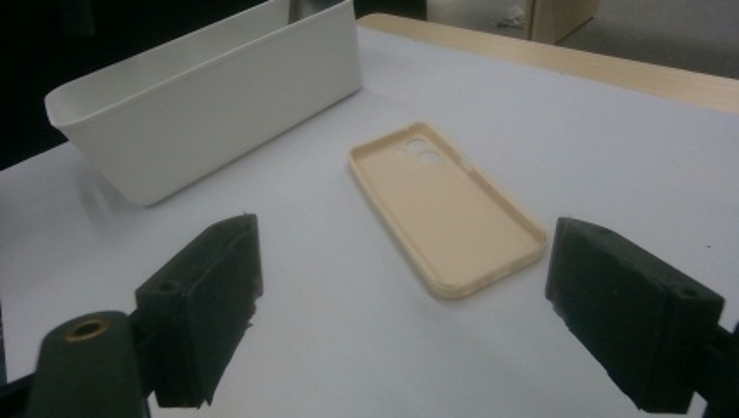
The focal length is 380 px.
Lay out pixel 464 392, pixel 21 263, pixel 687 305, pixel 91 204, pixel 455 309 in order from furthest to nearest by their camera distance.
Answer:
pixel 91 204 > pixel 21 263 > pixel 455 309 > pixel 464 392 > pixel 687 305

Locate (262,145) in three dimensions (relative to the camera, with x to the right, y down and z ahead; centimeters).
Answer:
(-10.4, -6.4, 37.3)

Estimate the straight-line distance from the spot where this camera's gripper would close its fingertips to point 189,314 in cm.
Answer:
6.4

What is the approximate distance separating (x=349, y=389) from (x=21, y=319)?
251 mm

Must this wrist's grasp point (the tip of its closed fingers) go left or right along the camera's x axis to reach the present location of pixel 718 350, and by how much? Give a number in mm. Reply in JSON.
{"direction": "right", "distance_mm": 49}

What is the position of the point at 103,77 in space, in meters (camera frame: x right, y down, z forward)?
(-0.241, -0.121, 0.342)

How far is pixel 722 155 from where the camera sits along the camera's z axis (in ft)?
0.86

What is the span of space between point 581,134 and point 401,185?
152mm

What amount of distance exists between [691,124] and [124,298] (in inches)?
17.40

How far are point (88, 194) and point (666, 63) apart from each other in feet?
6.67

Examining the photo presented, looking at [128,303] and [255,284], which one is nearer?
[255,284]

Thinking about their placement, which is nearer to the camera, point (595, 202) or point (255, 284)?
point (255, 284)

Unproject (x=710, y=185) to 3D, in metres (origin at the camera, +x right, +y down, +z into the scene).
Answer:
(0.224, -0.016, 0.246)

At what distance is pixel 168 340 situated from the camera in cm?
6.4

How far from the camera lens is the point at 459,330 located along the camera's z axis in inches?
8.21

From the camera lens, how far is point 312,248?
0.27 m

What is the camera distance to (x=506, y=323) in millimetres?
206

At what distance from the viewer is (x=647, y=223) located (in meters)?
0.23

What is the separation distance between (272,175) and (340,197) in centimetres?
7.6

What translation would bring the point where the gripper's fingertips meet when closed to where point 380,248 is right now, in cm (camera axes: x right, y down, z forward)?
(0.0, 1.8, 14.6)

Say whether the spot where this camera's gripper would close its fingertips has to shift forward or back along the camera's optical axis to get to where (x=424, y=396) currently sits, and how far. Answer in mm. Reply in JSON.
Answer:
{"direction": "forward", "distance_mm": 76}

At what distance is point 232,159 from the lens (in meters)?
0.36

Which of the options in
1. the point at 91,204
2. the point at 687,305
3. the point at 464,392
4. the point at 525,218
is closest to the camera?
the point at 687,305

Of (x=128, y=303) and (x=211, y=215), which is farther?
(x=211, y=215)

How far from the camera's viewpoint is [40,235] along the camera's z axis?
33.4 centimetres

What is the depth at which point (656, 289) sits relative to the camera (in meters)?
0.07

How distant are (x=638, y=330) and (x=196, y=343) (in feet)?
0.27
